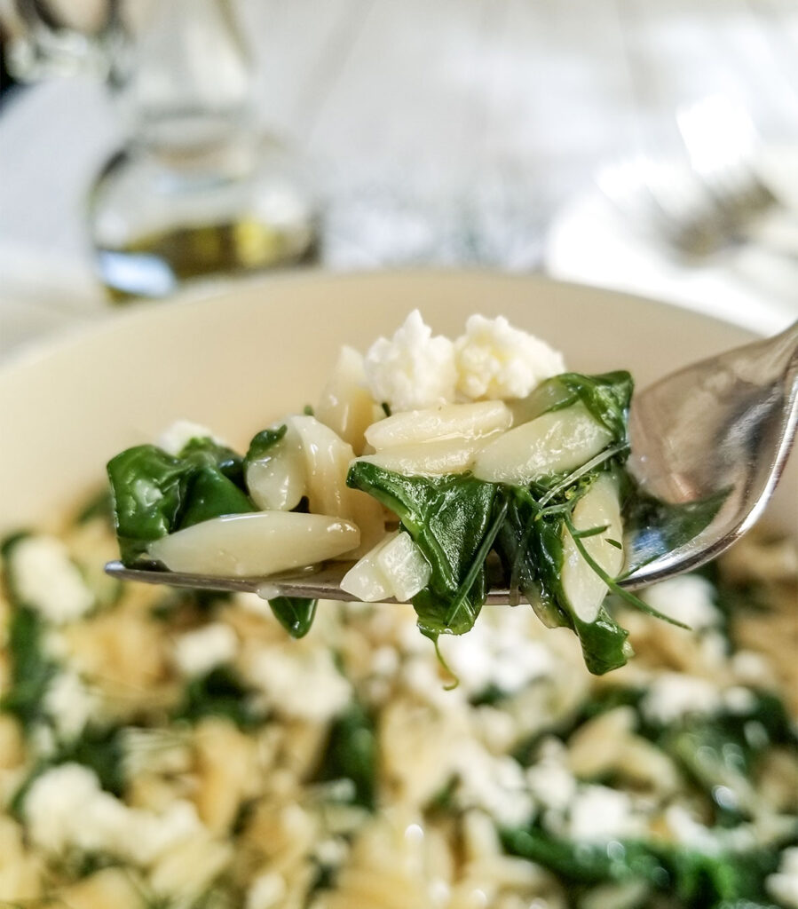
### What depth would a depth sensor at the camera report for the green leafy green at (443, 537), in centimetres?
14.0

